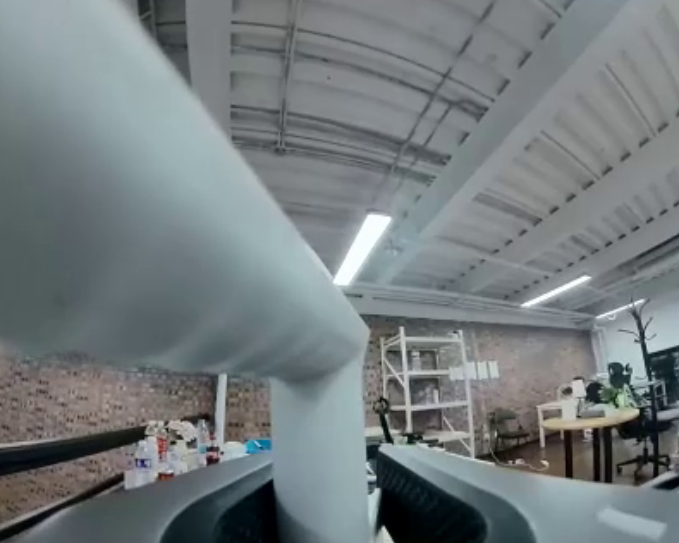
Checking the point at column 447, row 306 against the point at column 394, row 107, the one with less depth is the point at column 394, row 107.
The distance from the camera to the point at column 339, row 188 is 8.1 feet.
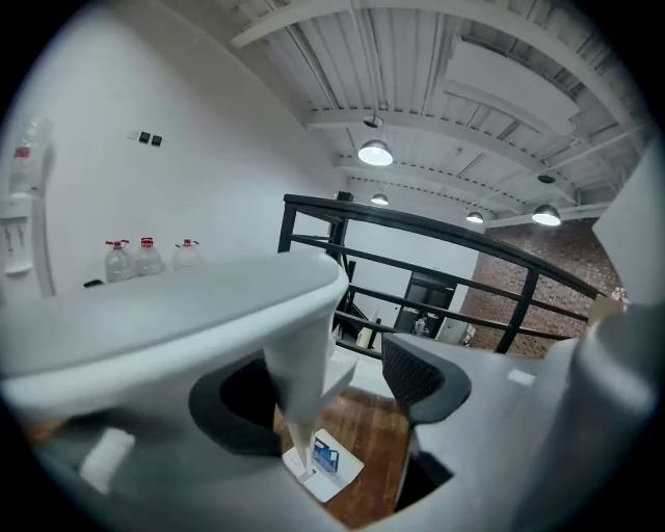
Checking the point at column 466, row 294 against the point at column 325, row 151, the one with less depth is the point at column 325, row 151.
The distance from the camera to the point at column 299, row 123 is 7.4 feet.
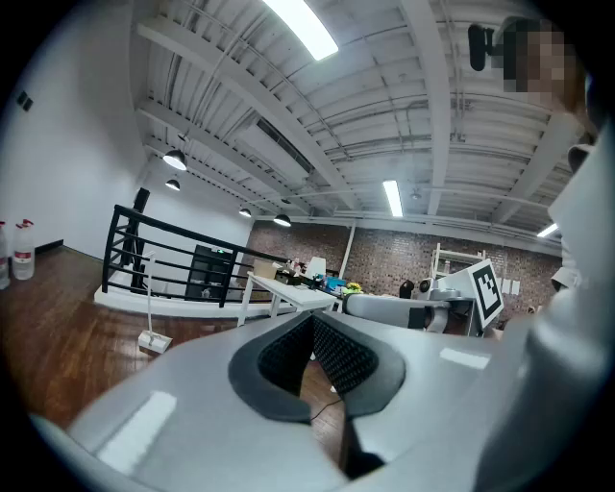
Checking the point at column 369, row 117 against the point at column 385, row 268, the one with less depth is the point at column 369, row 117.
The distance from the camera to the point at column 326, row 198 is 12.9 feet.
